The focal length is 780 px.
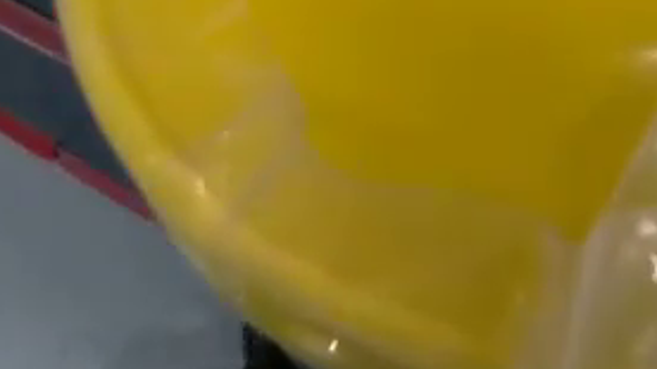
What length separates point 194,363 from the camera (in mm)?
1231

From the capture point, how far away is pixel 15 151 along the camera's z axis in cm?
142.6

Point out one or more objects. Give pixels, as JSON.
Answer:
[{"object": "yellow lid", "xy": [591, 60]}]

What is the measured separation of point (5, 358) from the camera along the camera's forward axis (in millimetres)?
1306

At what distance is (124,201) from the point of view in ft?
4.284

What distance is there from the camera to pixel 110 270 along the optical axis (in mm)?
1312

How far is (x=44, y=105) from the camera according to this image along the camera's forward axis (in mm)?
1340

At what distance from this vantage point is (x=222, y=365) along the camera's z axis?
121.4 centimetres

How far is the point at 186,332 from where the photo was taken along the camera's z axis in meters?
1.248
